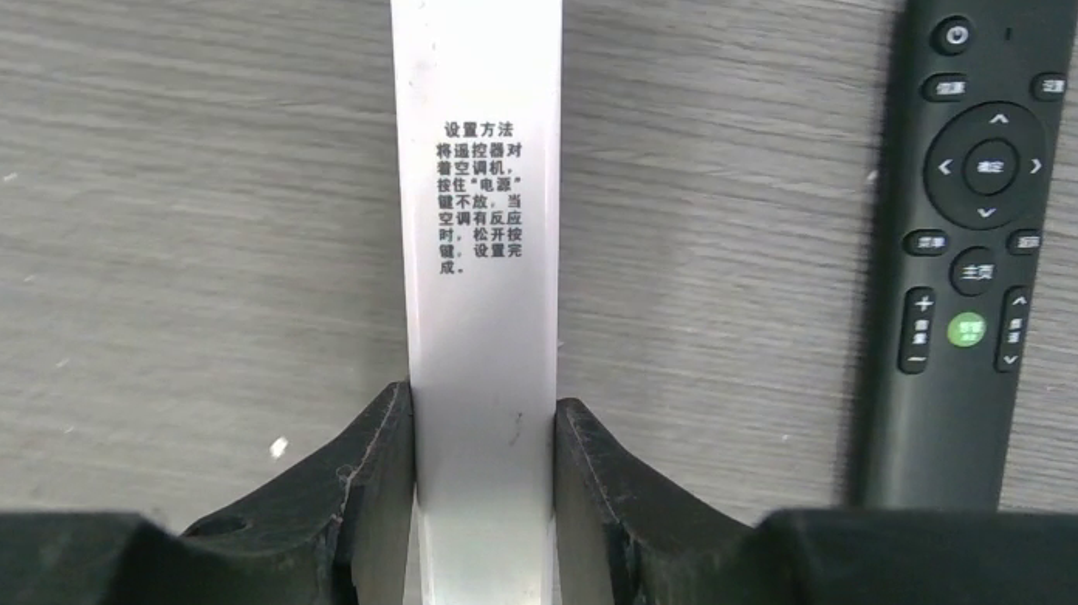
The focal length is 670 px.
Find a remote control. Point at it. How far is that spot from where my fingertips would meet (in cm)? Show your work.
Where the fingertips would meet: at (485, 409), depth ~ 14.9 cm
Remote control: at (981, 48), depth ~ 15.5 cm
Forward = object depth - fingertip depth = 15.5 - 14.9 = 0.6 cm
Right of the fingertips ~ 11.6 cm
Down from the fingertips ~ -8.4 cm
Distance = sqrt(forward**2 + right**2 + down**2) = sqrt(0.6**2 + 11.6**2 + (-8.4)**2) = 14.3 cm
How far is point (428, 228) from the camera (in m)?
0.121
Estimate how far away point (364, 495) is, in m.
0.088
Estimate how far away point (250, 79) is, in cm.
16.5
